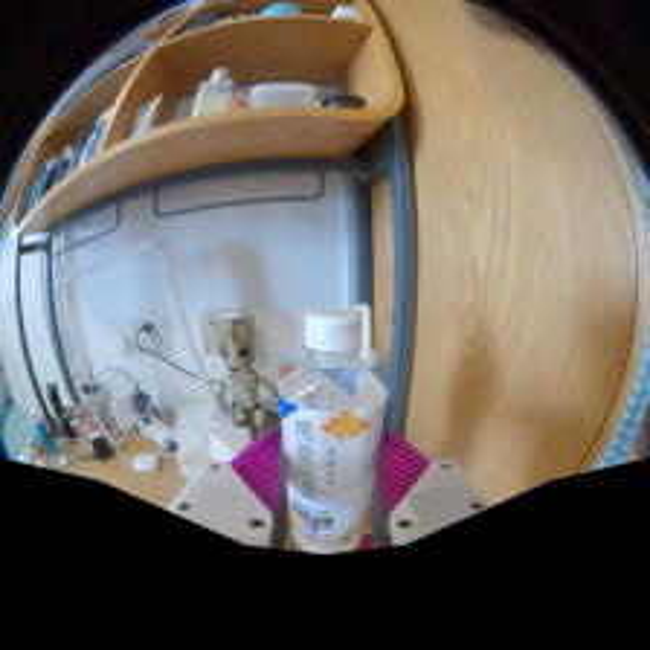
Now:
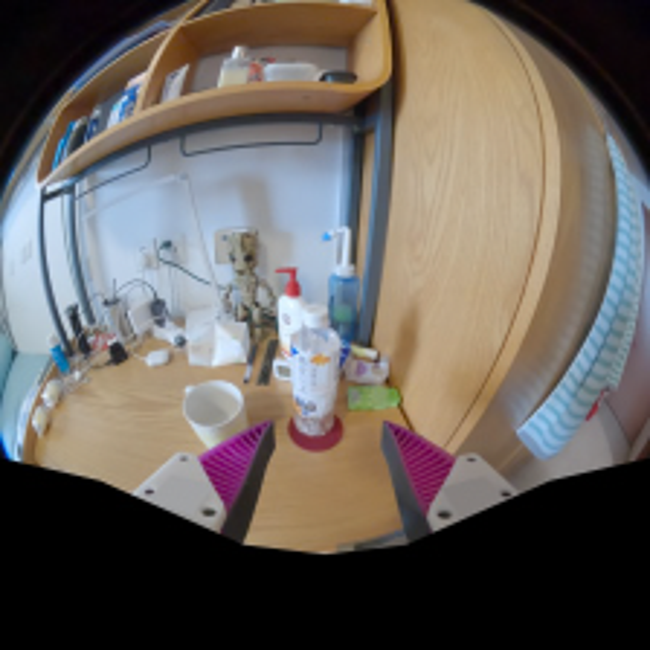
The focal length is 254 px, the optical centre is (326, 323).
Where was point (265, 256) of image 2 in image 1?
[264, 345]
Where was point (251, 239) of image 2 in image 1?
[244, 327]
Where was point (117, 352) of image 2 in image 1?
[101, 448]
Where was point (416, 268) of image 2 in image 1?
[469, 352]
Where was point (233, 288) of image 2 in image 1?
[228, 386]
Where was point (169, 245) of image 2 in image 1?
[150, 328]
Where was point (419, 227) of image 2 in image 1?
[469, 298]
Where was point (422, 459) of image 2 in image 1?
on the gripper
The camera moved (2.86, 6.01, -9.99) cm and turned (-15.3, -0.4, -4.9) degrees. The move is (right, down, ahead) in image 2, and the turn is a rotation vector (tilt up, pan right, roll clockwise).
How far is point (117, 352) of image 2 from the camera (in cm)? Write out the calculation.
Same point in image 1: (101, 448)
Lens distortion: too large to triangulate
Depth by eye ~ 45.1 cm
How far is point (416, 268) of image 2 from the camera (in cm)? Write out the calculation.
Same point in image 1: (469, 352)
Lens distortion: too large to triangulate
Depth by eye ~ 35.0 cm
